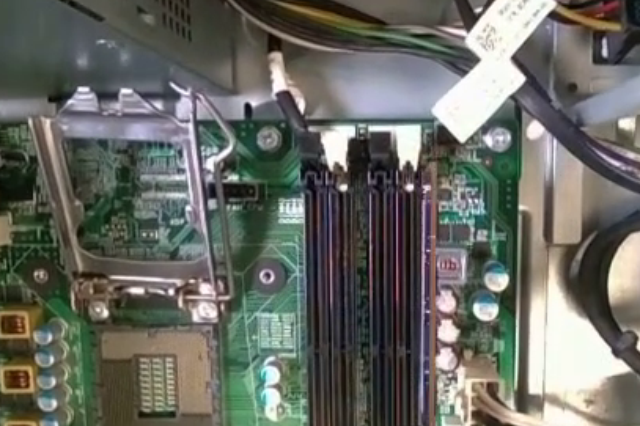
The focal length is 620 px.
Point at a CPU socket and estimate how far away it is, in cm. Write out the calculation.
Position in the image: (158, 385)
Edge pixels: (96, 388), (219, 388)
Size in the image = 219 - 96 = 123 px
Real size ≈ 4.1 cm
Depth = focal length · real size / size in the image = 620 · 4.1 / 123 = 20.7 cm
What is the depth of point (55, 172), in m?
0.177
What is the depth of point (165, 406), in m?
0.208
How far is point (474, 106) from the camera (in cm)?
17.0
